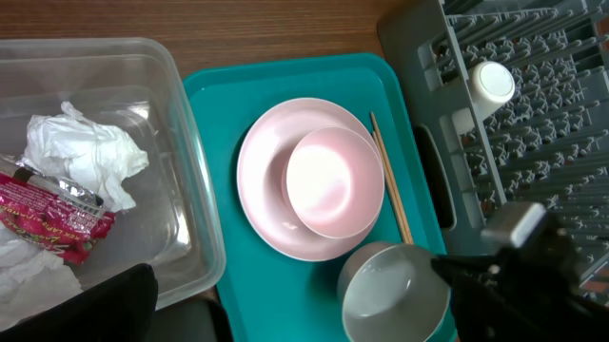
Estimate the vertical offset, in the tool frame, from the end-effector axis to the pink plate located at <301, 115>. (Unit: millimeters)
down: 28 millimetres

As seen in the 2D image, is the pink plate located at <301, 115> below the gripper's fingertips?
no

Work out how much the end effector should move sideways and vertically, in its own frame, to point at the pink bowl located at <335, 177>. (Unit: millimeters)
right: 37 millimetres / down: 100 millimetres

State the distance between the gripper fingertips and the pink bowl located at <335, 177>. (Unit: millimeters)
around 286 millimetres

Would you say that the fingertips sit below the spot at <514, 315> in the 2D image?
no

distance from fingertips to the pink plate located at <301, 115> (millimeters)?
around 286 millimetres

